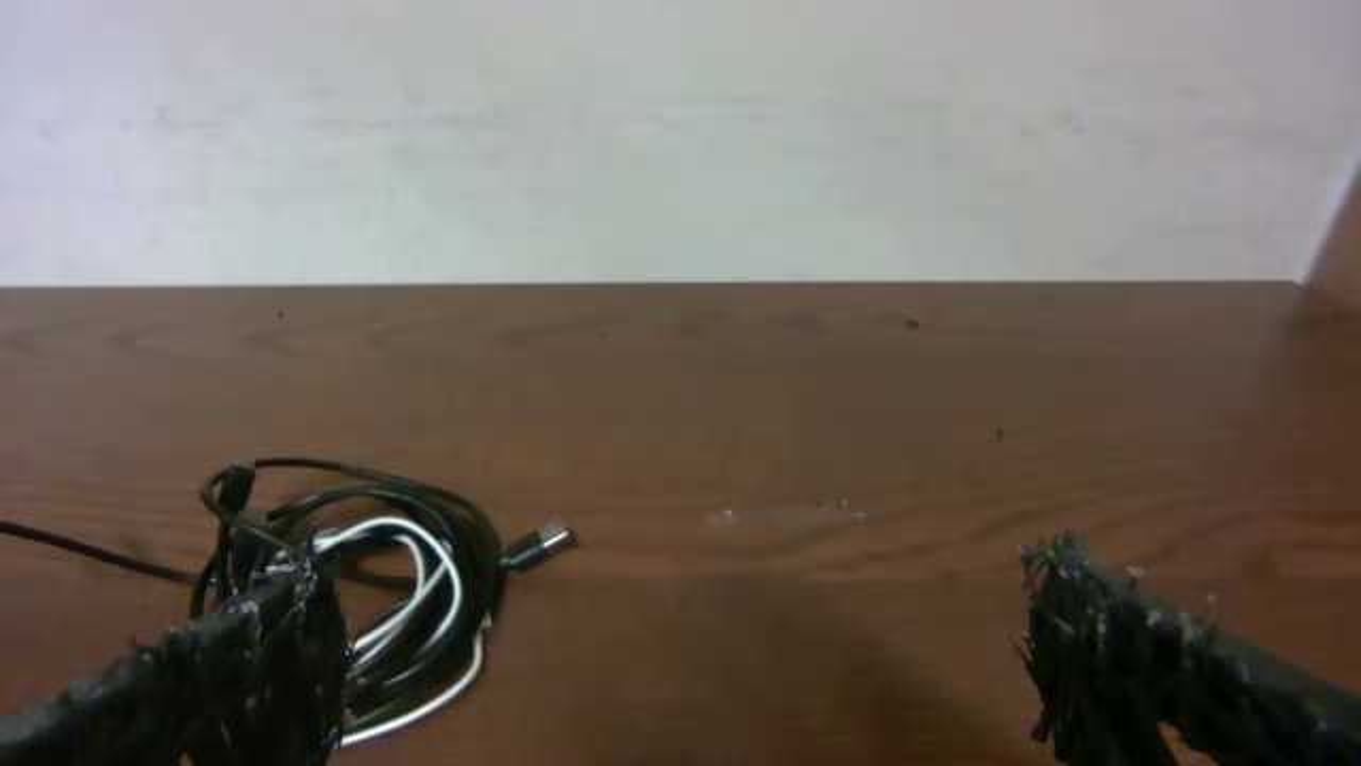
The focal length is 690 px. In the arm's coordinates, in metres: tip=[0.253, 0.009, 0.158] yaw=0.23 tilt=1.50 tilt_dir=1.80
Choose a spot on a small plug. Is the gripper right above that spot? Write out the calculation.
Small plug: at (541, 543)
Spot straight below the gripper: below the picture
Offset right in the picture ≈ -0.069 m
Offset up in the picture ≈ 0.184 m
Picture right, in the arm's axes = (cos(yaw), sin(yaw)) = (cos(0.23), sin(0.23)) = (0.974, 0.228)
Picture up, in the arm's axes = (-sin(yaw), cos(yaw)) = (-0.228, 0.974)
Move = offset right * picture right + offset up * picture up = -0.069 * (0.974, 0.228) + 0.184 * (-0.228, 0.974) = (-0.109, 0.163) m
Goal = tip + move = (0.253, 0.009) + (-0.109, 0.163) = (0.144, 0.172) m
Distance to move = sqrt((-0.109)^2 + 0.163^2) = 0.196 m
Lined up (within 0.02 m)? 0.196 >= 0.02, so no
